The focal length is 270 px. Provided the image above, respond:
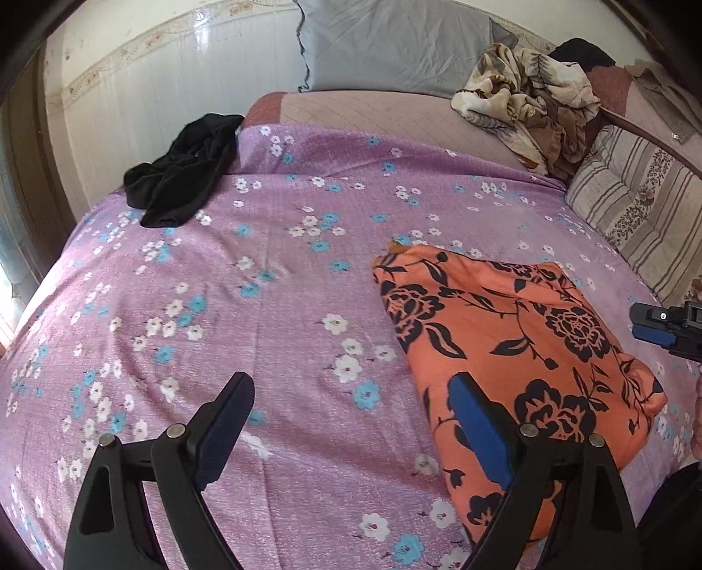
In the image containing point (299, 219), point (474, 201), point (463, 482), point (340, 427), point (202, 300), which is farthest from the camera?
point (474, 201)

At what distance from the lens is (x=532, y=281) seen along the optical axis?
24.2 cm

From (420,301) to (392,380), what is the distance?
0.067 meters

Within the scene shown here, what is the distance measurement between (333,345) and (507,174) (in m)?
0.578

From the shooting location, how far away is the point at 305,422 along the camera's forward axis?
7.23 inches

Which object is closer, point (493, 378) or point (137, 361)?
point (493, 378)

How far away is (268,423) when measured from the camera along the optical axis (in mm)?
178

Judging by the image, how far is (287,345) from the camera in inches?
9.20

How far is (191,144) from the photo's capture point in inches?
19.61

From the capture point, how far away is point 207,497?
0.425 feet

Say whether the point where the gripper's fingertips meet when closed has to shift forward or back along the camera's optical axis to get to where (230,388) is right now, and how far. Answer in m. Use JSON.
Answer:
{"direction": "back", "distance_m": 0.037}

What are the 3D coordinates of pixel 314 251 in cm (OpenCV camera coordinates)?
(-4.5, -6.3, 33.4)

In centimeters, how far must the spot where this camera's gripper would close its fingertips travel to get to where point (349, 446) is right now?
7.8

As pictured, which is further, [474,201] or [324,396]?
[474,201]

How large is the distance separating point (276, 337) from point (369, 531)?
7.10 inches

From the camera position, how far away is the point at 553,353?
0.150 m

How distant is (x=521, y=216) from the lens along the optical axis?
42.8cm

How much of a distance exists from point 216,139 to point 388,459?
64.3cm

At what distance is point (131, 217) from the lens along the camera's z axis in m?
0.420

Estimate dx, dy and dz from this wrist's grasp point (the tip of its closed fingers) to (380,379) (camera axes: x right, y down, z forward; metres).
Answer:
(0.024, 0.028, 0.077)

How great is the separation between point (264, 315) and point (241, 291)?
0.162ft

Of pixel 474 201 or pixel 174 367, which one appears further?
pixel 474 201

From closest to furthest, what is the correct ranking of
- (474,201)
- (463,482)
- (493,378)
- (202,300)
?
(463,482)
(493,378)
(202,300)
(474,201)

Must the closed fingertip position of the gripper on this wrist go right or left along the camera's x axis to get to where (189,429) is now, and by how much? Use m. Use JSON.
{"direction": "left", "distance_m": 0.051}

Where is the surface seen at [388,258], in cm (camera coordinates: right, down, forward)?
(3.6, -4.1, 25.2)

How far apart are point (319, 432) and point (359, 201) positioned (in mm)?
367

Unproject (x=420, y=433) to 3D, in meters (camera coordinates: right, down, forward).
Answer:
(0.052, 0.097, 0.177)
